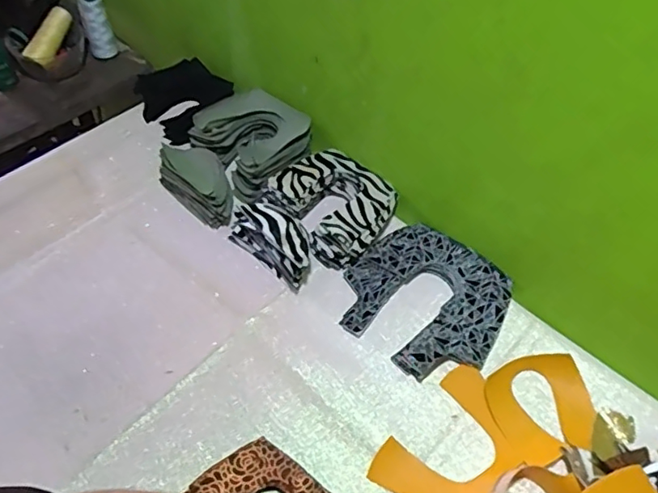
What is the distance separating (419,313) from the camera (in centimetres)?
71.6

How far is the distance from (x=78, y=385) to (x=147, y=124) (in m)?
0.445

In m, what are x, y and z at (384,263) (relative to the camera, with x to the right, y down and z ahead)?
(0.072, 0.023, 0.753)

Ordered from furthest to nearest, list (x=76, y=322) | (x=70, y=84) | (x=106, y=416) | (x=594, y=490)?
(x=70, y=84) → (x=76, y=322) → (x=106, y=416) → (x=594, y=490)

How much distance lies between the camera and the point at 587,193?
1.980 feet

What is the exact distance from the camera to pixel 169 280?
0.742m

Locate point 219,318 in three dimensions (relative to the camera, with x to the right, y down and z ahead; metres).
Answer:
(-0.138, 0.091, 0.712)

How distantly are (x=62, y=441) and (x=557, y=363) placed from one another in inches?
22.37

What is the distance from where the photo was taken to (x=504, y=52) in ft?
1.906

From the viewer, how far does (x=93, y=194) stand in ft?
2.687

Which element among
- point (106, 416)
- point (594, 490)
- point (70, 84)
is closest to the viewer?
point (594, 490)

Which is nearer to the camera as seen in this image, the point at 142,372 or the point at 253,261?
the point at 142,372

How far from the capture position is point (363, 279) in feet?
2.453

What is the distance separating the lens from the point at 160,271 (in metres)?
0.749

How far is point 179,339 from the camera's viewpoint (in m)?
0.689

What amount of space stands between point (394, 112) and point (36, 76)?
672 mm

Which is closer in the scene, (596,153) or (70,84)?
(596,153)

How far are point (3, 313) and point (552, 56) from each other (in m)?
0.695

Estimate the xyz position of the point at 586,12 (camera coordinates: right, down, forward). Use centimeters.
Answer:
(22.7, -20.7, 50.4)

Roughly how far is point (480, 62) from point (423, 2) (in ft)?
0.283

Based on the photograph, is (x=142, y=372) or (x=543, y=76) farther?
(x=142, y=372)

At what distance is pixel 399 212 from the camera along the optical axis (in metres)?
0.815

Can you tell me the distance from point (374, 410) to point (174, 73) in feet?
2.134
